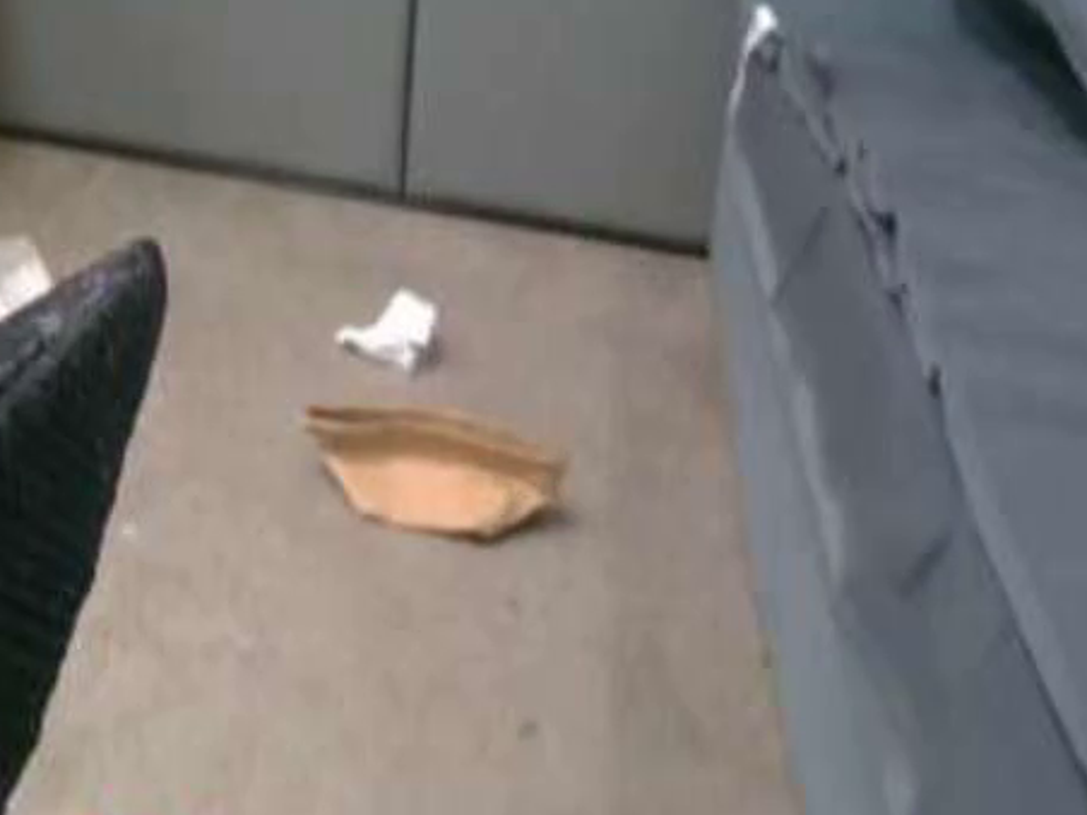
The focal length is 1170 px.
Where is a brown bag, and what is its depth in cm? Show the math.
Pixel: (434, 472)
Opposite edges: (324, 456), (560, 490)
Span in pixels = √((560 − 324)² + (490 − 456)²) = 238 px
Actual span ≈ 19.7 cm
Depth = focal length × actual span / span in pixels = 1170 × 19.7 / 238 = 96.8 cm
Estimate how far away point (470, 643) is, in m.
0.813
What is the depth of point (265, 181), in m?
1.462
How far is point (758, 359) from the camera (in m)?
0.862
